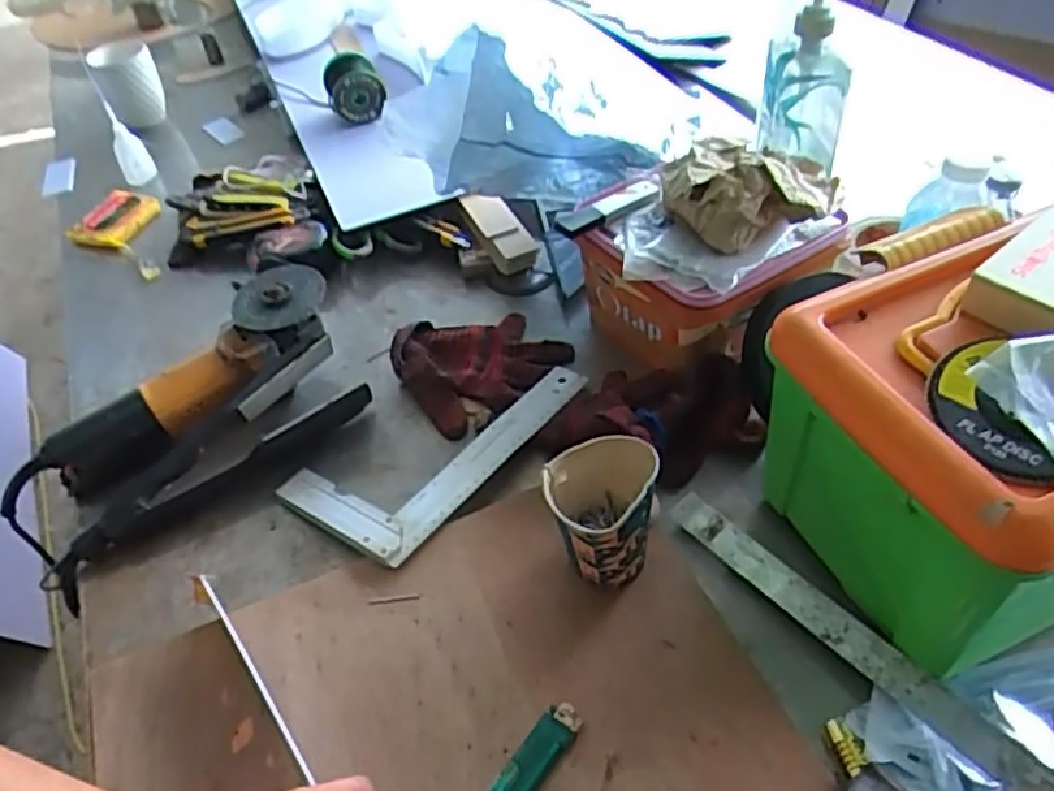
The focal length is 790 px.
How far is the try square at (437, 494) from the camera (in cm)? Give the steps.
Endpoints: (282, 502), (587, 378)
Real size ≈ 29.0 cm
Size in pixels = √((587 − 282)² + (502 − 378)²) = 329 px
Distance = focal length × real size / size in pixels = 790 × 29.0 / 329 = 69.6 cm
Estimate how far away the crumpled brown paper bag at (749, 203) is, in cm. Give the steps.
Endpoints: (668, 162), (822, 218)
Real size ≈ 13.8 cm
Size in pixels = √((822 − 668)² + (218 − 162)²) = 164 px
Distance = focal length × real size / size in pixels = 790 × 13.8 / 164 = 66.5 cm
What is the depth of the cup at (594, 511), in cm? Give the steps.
Endpoints: (601, 436), (601, 585)
Real size ≈ 10.6 cm
Size in pixels = 585 − 436 = 149 px
Distance = focal length × real size / size in pixels = 790 × 10.6 / 149 = 56.2 cm
